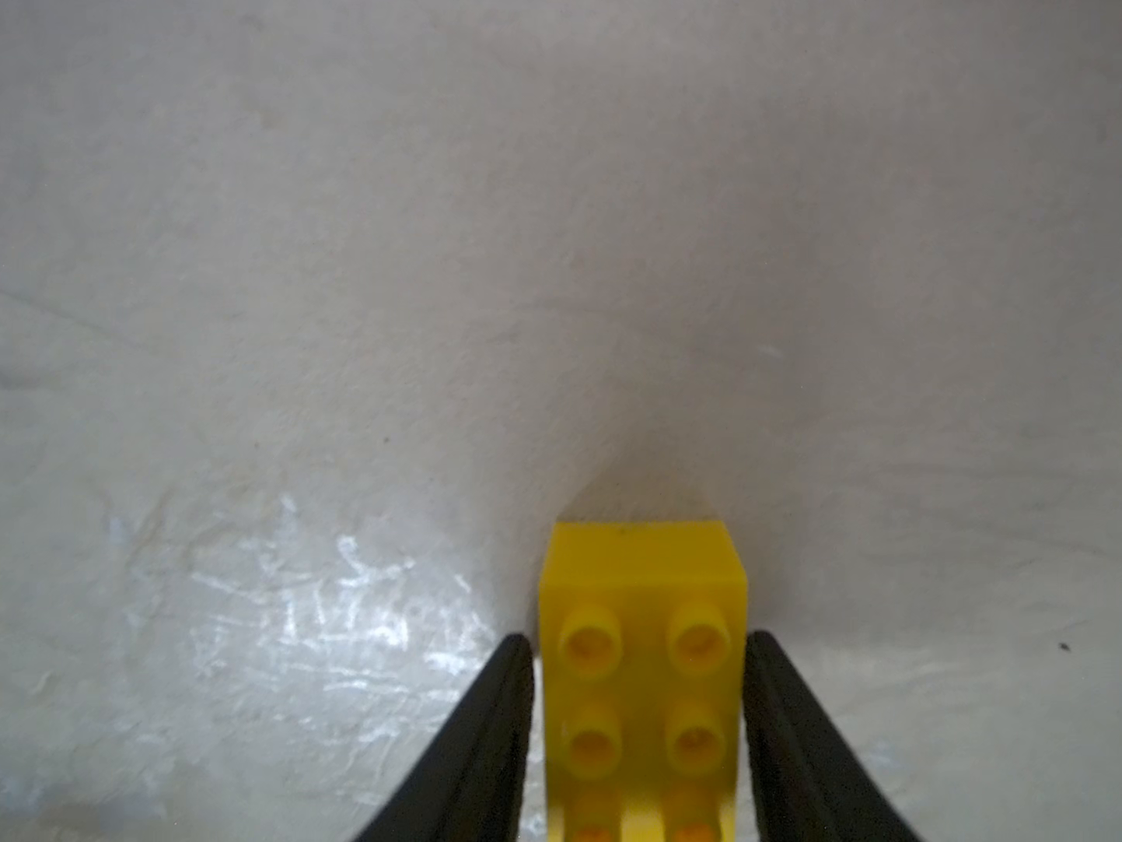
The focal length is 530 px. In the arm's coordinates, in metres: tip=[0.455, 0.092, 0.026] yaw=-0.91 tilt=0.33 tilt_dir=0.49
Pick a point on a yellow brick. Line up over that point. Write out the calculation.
Yellow brick: pixel (644, 568)
Spot straight below the gripper: (640, 671)
Gap right in the image ≈ 0.000 m
Gap up in the image ≈ 0.023 m
Image right, in the arm's axes = (cos(yaw), sin(yaw)) = (cos(-0.91), sin(-0.91)) = (0.614, -0.790)
Image up, in the arm's axes = (-sin(yaw), cos(yaw)) = (0.790, 0.614)
Move = gap right × image right + gap up × image up = 0.000 × (0.614, -0.790) + 0.023 × (0.790, 0.614) = (0.018, 0.014) m
Target = tip + move = (0.455, 0.092) + (0.018, 0.014) = (0.473, 0.106) m
Distance to move = √(0.018² + 0.014²) = 0.023 m
Already lined up (within 0.02 m)? 0.023 ≥ 0.02, so no
